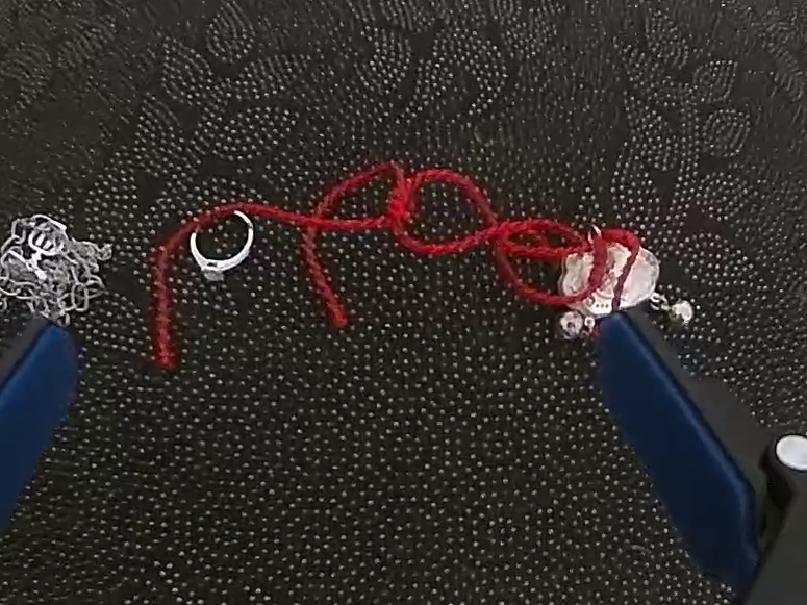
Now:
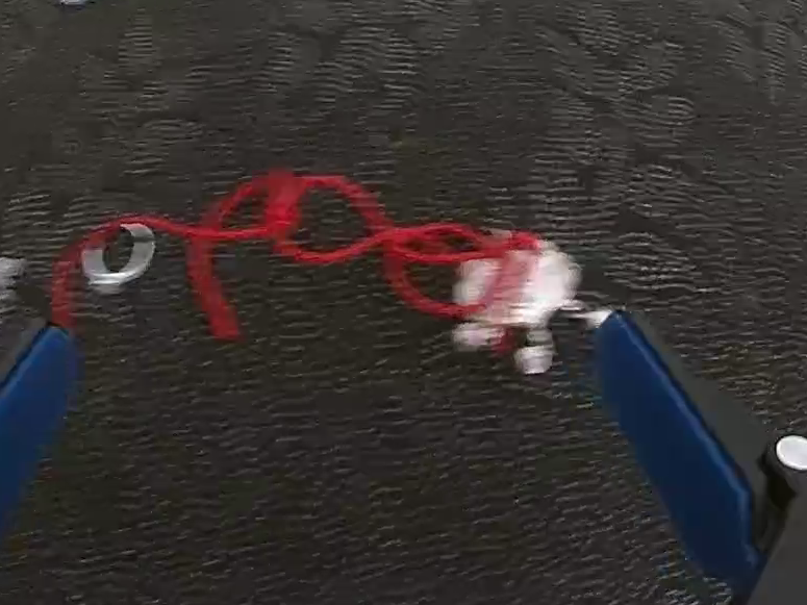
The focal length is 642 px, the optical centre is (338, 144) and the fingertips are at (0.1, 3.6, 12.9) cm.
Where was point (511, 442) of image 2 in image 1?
[604, 424]
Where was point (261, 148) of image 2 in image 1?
[360, 140]
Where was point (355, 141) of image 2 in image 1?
[450, 137]
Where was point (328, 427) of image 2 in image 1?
[436, 411]
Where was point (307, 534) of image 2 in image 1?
[415, 517]
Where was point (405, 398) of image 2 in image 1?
[509, 383]
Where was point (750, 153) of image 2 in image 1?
[798, 166]
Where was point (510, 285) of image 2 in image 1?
[604, 277]
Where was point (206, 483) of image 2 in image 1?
[314, 470]
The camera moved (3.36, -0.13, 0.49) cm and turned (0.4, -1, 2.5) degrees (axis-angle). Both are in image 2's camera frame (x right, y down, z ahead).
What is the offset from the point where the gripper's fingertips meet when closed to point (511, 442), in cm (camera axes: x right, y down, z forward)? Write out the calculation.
In image 1: (604, 424)
Lens distortion: too large to triangulate
Depth by eye ≈ 14.3 cm
Right of the camera ≈ 4.3 cm
Down from the camera ≈ 7.4 cm
Offset = (right, down, depth) − fingertips = (4.3, 7.4, 14.3) − (0.1, 3.6, 12.9) = (4.2, 3.8, 1.4) cm
Would the fingertips close on that exact spot? no
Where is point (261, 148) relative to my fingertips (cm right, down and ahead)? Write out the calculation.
In image 1: (360, 140)
Lens distortion: small
Without the rotation = (360, 140) rotated by (-0.4, 1, -2.5) degrees = (371, 143)
Parallax in x = 371 − 261 = 110 px
Pixels from centre = 371 − 338 = 33 px
Depth = (focal length × move right − pixels from centre × move ahead) / parallax = (642 × 3.36 − 33 × 0.49) / 110 = (2157.12 − 16.17) / 110 = 2140.95 / 110 = 19.5 cm
Right of the camera = (x − centre x) × depth / focal length = (261 − 338) × 19.5 / 642 = -2.3 cm
Down from the camera = (y − centre y) × depth / focal length = (148 − 144) × 19.5 / 642 = 0.1 cm
Offset = (right, down, depth) − fingertips = (-2.3, 0.1, 19.5) − (0.1, 3.6, 12.9) = (-2.4, -3.5, 6.6) cm
Would the fingertips close on that exact spot? no
